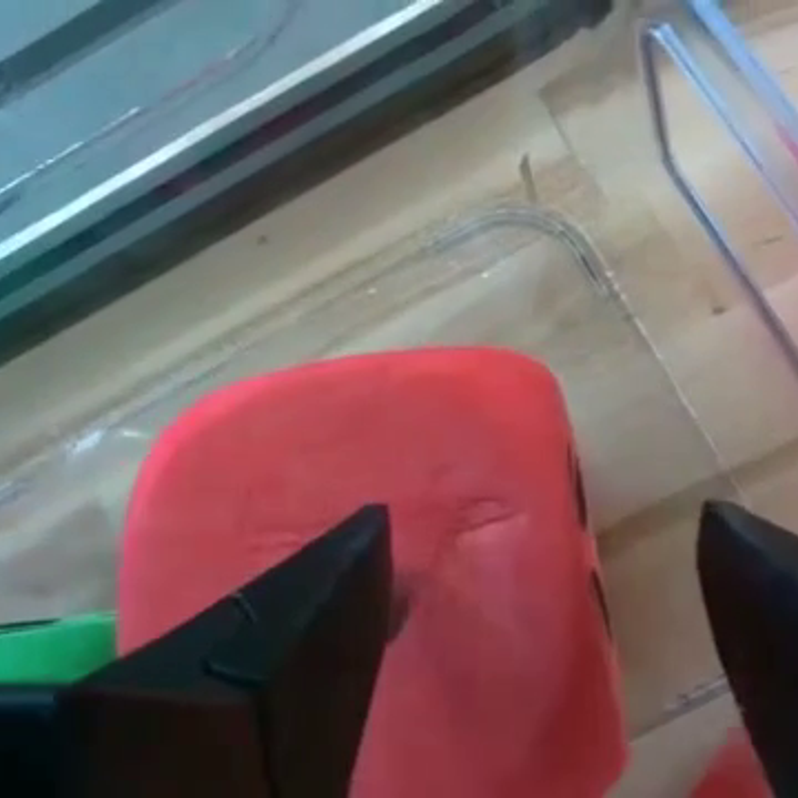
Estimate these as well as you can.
the red soft dice at pixel x=413, y=533 relative to gripper: Left by 2cm, then down by 0cm, then forward by 0cm
